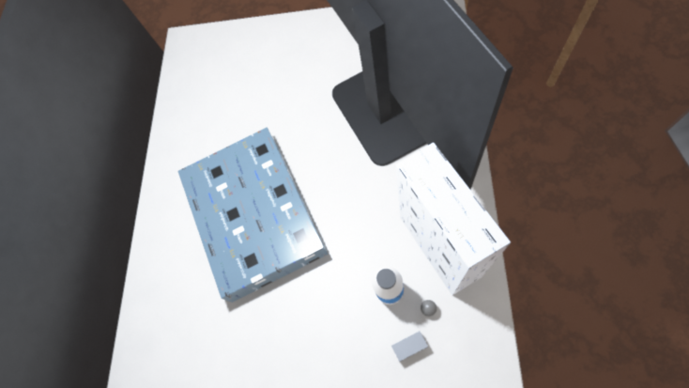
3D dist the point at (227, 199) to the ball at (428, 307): 414 millimetres.
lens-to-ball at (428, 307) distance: 727 millimetres.
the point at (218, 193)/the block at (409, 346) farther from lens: The point at (218, 193).
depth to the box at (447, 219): 558 millimetres.
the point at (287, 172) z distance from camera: 824 millimetres.
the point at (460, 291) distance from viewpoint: 755 millimetres.
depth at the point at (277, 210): 799 millimetres.
